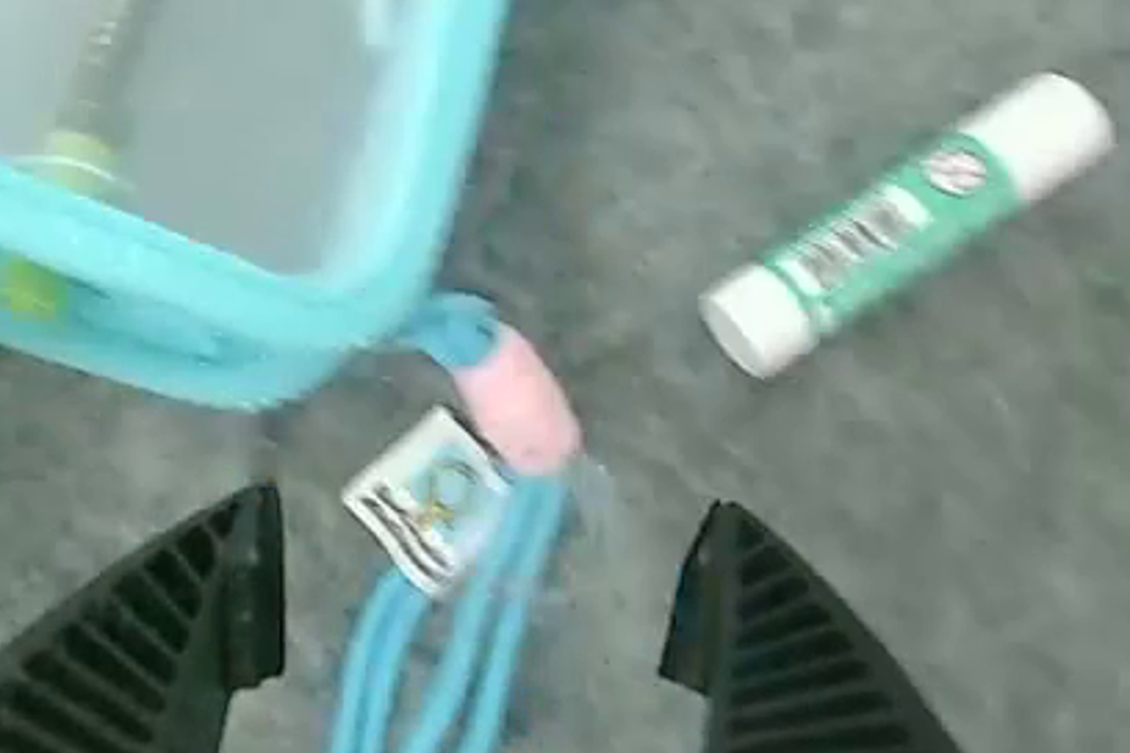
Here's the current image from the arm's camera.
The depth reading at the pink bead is 0.22 m.
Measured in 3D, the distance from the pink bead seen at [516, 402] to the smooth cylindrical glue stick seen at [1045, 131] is 0.12 m.
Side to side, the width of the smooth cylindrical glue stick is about 0.02 m.
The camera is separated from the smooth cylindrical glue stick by 0.24 m.
